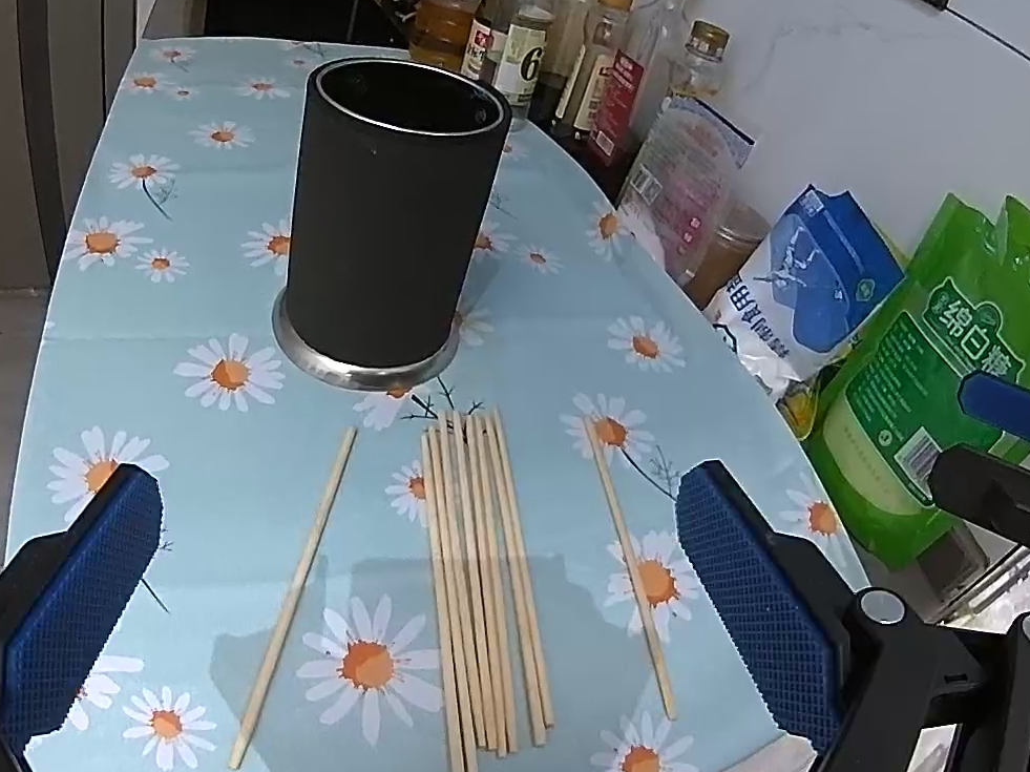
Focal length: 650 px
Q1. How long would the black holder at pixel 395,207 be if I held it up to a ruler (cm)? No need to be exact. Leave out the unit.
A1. 19

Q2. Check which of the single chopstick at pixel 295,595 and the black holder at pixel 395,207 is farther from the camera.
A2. black holder

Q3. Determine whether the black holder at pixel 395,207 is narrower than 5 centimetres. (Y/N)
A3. N

